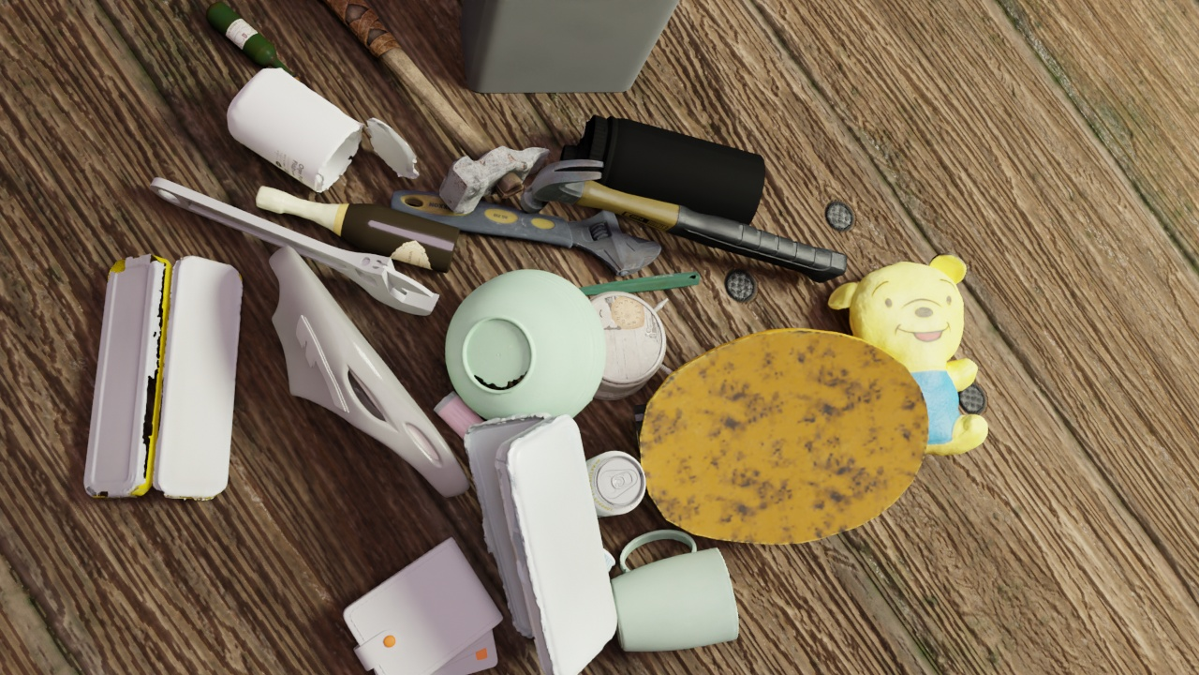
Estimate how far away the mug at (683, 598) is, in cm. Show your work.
Opposite edges: (612, 591), (733, 591)
True size across the line of sight: about 11.1 cm
Size in the image = 733 - 612 = 121 px
Focal length: about 860 px
Depth = focal length * true size / size in the image = 860 * 11.1 / 121 = 78.9 cm
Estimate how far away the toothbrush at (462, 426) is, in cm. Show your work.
Opposite edges: (441, 400), (612, 565)
True size across the line of sight: about 22.1 cm
Size in the image = sqrt((612 - 441)^2 + (565 - 400)^2) = 238 px
Depth = focal length * true size / size in the image = 860 * 22.1 / 238 = 79.9 cm
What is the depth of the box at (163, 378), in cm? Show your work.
Opposite edges: (187, 255), (168, 497)
True size across the line of sight: about 20.7 cm
Size in the image = sqrt((187 - 168)^2 + (497 - 255)^2) = 243 px
Depth = focal length * true size / size in the image = 860 * 20.7 / 243 = 73.3 cm
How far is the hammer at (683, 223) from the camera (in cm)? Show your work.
Opposite edges: (533, 180), (846, 256)
True size across the line of sight: about 31.6 cm
Size in the image = sqrt((846 - 533)^2 + (256 - 180)^2) = 322 px
Depth = focal length * true size / size in the image = 860 * 31.6 / 322 = 84.4 cm
